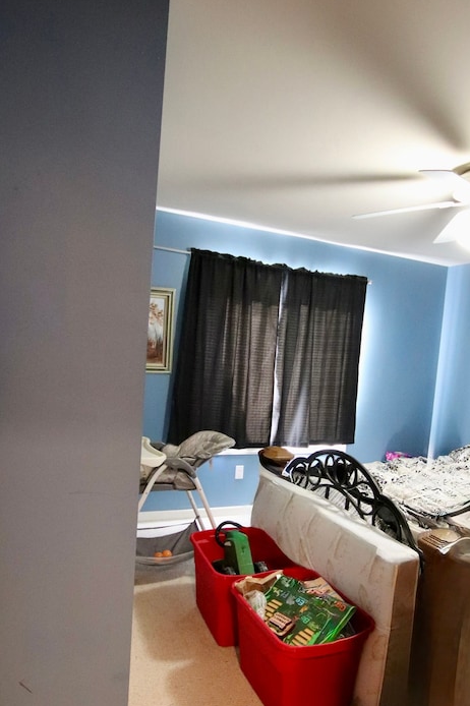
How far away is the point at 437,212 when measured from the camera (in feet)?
9.43

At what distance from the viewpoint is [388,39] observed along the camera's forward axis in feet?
4.67

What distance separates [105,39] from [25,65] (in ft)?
0.68

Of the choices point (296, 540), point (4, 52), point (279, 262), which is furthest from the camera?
point (279, 262)

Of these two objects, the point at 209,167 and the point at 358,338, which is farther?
the point at 358,338

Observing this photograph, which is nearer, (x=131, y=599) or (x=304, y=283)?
(x=131, y=599)

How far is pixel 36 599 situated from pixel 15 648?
131 mm

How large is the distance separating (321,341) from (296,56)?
2.56 meters

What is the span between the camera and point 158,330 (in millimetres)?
3508

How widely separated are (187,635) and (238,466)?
1675 mm

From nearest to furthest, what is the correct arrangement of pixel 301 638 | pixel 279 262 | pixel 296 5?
pixel 296 5 < pixel 301 638 < pixel 279 262

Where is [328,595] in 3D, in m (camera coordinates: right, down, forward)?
(0.38, 0.99, 1.80)

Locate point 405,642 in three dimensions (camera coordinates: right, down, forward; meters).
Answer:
(0.64, 1.09, 1.63)

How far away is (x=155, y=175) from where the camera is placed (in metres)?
1.26

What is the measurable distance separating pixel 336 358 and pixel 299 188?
166 cm

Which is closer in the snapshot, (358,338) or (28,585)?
(28,585)

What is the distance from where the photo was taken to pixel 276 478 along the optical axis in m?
2.65

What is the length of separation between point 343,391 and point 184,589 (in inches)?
84.6

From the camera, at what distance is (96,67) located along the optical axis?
121 centimetres

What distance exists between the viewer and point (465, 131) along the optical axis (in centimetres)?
190

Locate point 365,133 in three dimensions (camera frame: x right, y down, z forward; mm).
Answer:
(557, -923, 1998)

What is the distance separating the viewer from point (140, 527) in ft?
11.1

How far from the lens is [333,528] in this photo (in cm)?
198
